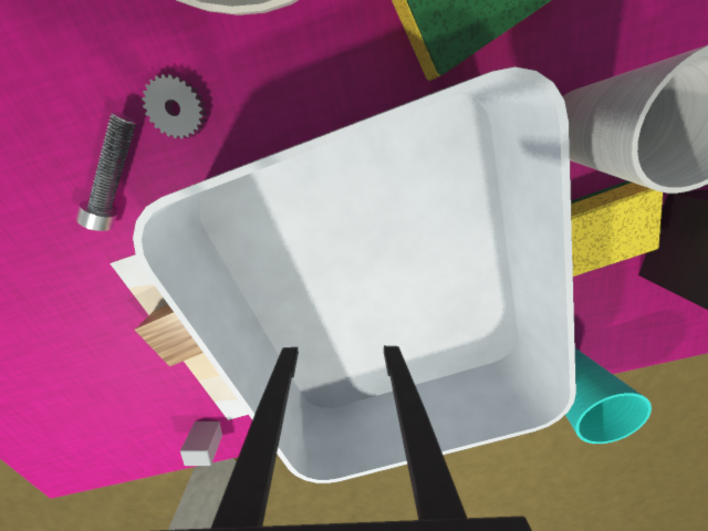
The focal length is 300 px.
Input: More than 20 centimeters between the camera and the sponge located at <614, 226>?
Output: Yes
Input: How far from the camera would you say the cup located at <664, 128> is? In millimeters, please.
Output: Along the camera's viewing axis, the cup located at <664, 128> is 207 millimeters out.
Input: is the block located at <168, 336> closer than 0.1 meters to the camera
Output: No
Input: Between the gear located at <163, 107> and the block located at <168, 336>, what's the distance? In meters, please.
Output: Measured point to point, the gear located at <163, 107> and the block located at <168, 336> are 0.198 meters apart.
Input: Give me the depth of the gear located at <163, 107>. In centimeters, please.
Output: The depth of the gear located at <163, 107> is 22.2 centimeters.
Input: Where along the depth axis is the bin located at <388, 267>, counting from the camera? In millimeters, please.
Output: Relative to the camera, the bin located at <388, 267> sits at a depth of 294 millimeters.
